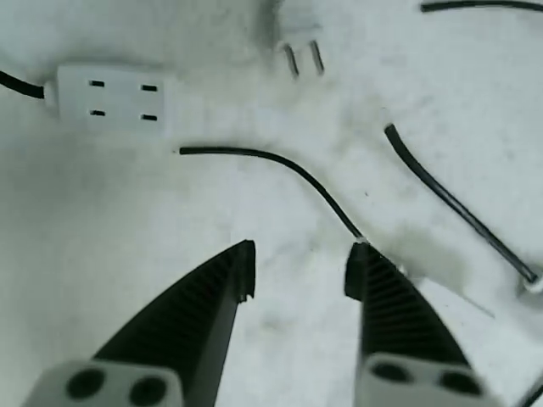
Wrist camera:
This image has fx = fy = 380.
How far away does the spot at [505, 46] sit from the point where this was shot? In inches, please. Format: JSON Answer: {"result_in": 7.9}
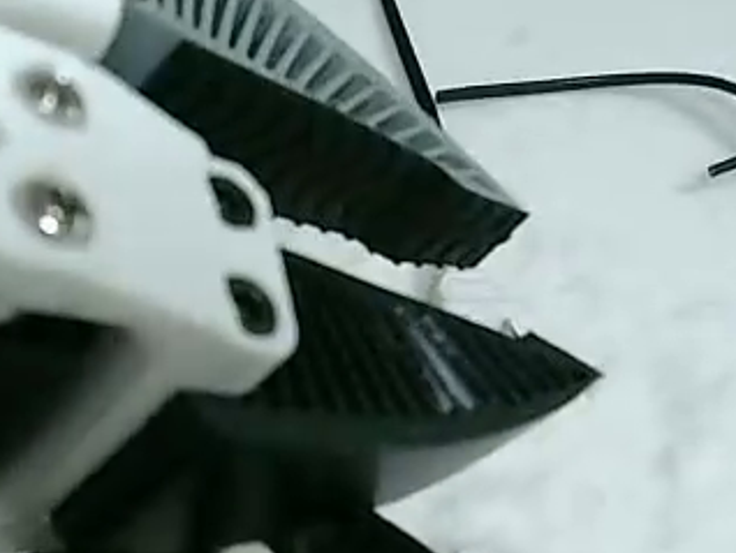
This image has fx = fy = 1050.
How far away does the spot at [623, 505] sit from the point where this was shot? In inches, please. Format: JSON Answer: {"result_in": 10.1}
